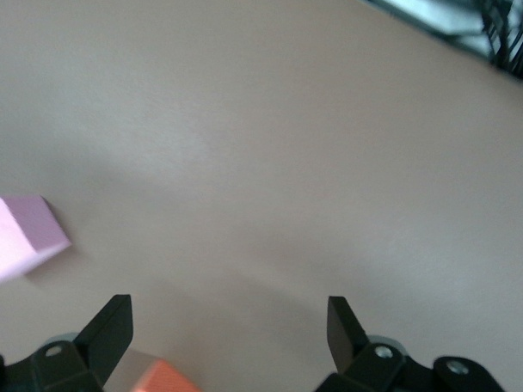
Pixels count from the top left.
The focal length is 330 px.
Tell me the sideways offset of the loose pink block at pixel (15, 238) relative to the end effector.

20 cm left

Is the gripper going to be short of the loose pink block at pixel (15, 238) even after moving 20 cm in the direction it points? True or false?

False

